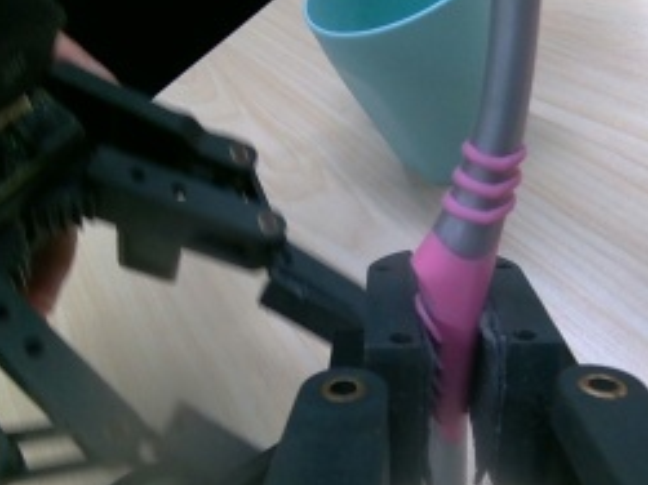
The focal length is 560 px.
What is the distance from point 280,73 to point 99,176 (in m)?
0.303

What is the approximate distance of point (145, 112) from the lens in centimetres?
15.4

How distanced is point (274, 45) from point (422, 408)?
1.376 ft

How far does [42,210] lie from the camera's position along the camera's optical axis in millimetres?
140

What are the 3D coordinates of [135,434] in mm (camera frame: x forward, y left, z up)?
(116, 37, -39)

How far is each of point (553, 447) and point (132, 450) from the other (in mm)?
82

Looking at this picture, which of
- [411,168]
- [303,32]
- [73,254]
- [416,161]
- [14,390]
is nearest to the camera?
[73,254]

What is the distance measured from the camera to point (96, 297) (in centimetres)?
37.1

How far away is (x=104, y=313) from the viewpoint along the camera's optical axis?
358 mm

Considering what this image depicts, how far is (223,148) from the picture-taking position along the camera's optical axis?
0.158 metres

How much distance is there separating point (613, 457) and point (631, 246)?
0.635 ft

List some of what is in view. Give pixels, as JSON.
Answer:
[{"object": "toothbrush", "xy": [460, 279]}]

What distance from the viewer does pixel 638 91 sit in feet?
0.860

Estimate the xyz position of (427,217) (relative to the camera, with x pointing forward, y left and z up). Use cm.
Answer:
(28.0, -5.3, 1.2)

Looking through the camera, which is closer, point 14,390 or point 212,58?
point 14,390

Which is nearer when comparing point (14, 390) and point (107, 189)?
point (107, 189)

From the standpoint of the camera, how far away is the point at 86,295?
0.377 metres

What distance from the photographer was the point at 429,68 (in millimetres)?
226
